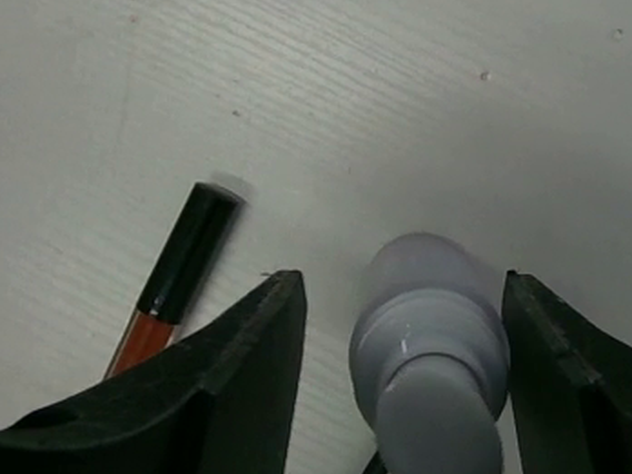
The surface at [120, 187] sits twenty-one centimetres from the camera.
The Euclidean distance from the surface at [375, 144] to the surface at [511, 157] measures four centimetres.
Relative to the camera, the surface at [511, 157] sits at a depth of twenty centimetres.
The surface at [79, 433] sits seven centimetres from the camera.
